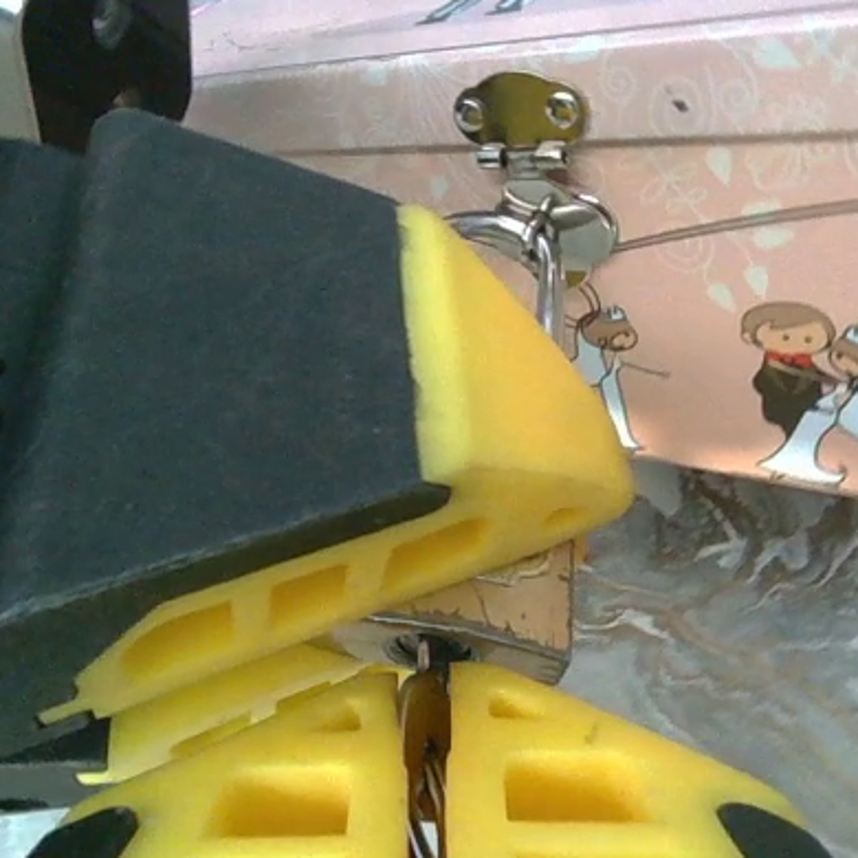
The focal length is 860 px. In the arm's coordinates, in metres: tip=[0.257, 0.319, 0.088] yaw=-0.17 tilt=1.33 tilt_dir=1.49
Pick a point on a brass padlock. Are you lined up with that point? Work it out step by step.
Brass padlock: at (504, 606)
Spot straight below the gripper: (428, 715)
Error right in the picture: about 0.011 m
Error up in the picture: about 0.007 m
Picture right, in the arm's axes = (cos(yaw), sin(yaw)) = (cos(-0.17), sin(-0.17)) = (0.986, -0.169)
Picture up, in the arm's axes = (-sin(yaw), cos(yaw)) = (0.169, 0.986)
Move = error right * picture right + error up * picture up = 0.011 * (0.986, -0.169) + 0.007 * (0.169, 0.986) = (0.012, 0.005) m
Target = tip + move = (0.257, 0.319) + (0.012, 0.005) = (0.269, 0.324) m
Length of the move = sqrt(0.012^2 + 0.005^2) = 0.013 m
Lined up (within 0.02 m)? 0.013 < 0.02, so yes
